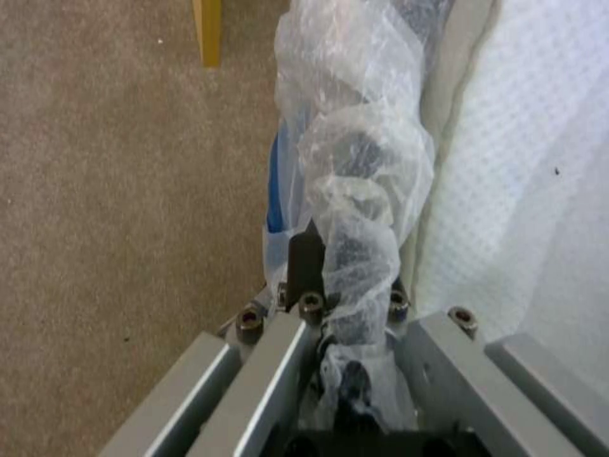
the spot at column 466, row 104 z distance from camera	11 centimetres.
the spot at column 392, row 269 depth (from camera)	10 centimetres.
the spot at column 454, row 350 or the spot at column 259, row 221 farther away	The spot at column 259, row 221.
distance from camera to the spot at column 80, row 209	38 centimetres.
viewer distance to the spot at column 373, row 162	10 centimetres.
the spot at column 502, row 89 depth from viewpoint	11 centimetres.
